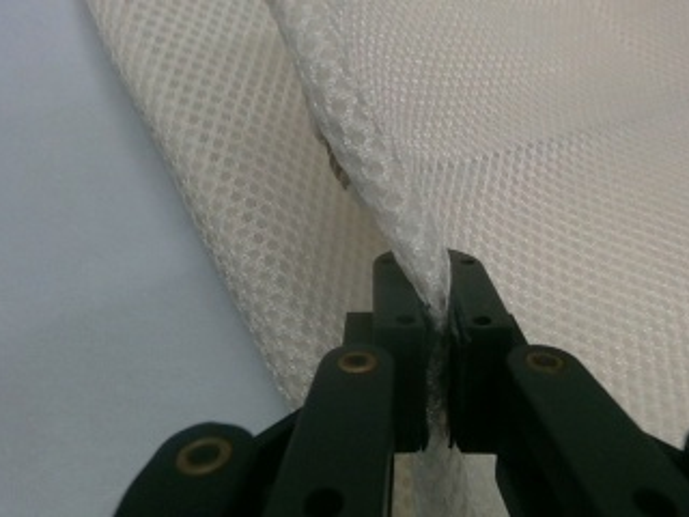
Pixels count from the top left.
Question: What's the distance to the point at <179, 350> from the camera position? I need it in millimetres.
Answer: Somewhere near 122 mm.

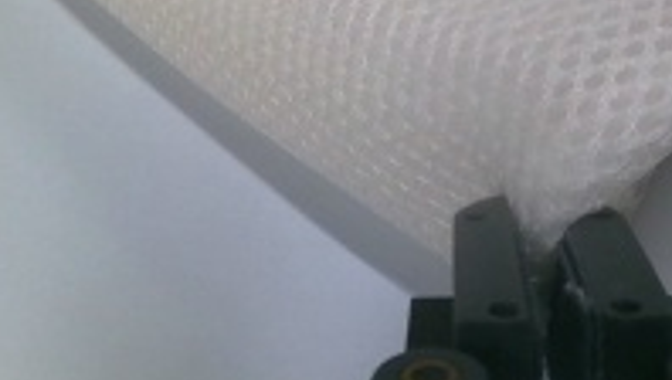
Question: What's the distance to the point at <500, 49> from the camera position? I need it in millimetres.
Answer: Somewhere near 113 mm.

